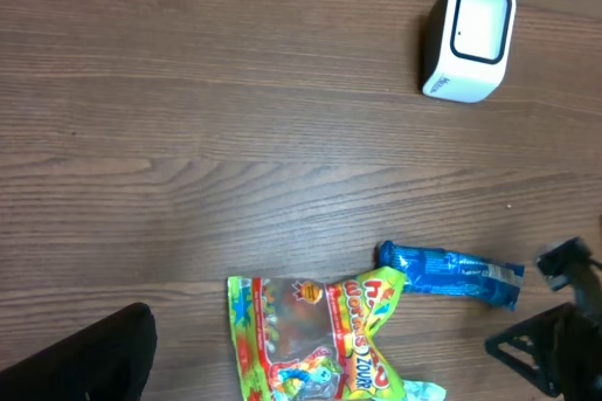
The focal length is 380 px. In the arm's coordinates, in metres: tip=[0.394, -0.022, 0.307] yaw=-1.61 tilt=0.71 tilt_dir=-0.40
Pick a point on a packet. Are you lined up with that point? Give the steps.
Packet: pixel (305, 323)
Spot straight below the gripper: (258, 283)
Gap right in the picture: about 0.044 m
Gap up in the picture: about -0.036 m
Picture right, in the arm's axes = (cos(yaw), sin(yaw)) = (cos(-1.61), sin(-1.61)) = (-0.039, -0.999)
Picture up, in the arm's axes = (-sin(yaw), cos(yaw)) = (0.999, -0.039)
Move = gap right * picture right + gap up * picture up = 0.044 * (-0.039, -0.999) + (-0.036) * (0.999, -0.039) = (-0.038, -0.043) m
Goal = tip + move = (0.394, -0.022) + (-0.038, -0.043) = (0.356, -0.065) m
Distance to move = sqrt((-0.038)^2 + (-0.043)^2) = 0.057 m
Lined up (within 0.02 m)? 0.057 >= 0.02, so no
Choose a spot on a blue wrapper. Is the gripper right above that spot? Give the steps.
Blue wrapper: pixel (448, 272)
Spot straight below the gripper: (258, 283)
Gap right in the picture: about 0.203 m
Gap up in the picture: about 0.012 m
Picture right, in the arm's axes = (cos(yaw), sin(yaw)) = (cos(-1.61), sin(-1.61)) = (-0.039, -0.999)
Picture up, in the arm's axes = (-sin(yaw), cos(yaw)) = (0.999, -0.039)
Move = gap right * picture right + gap up * picture up = 0.203 * (-0.039, -0.999) + 0.012 * (0.999, -0.039) = (0.004, -0.203) m
Goal = tip + move = (0.394, -0.022) + (0.004, -0.203) = (0.398, -0.225) m
Distance to move = sqrt(0.004^2 + (-0.203)^2) = 0.203 m
Lined up (within 0.02 m)? 0.203 >= 0.02, so no
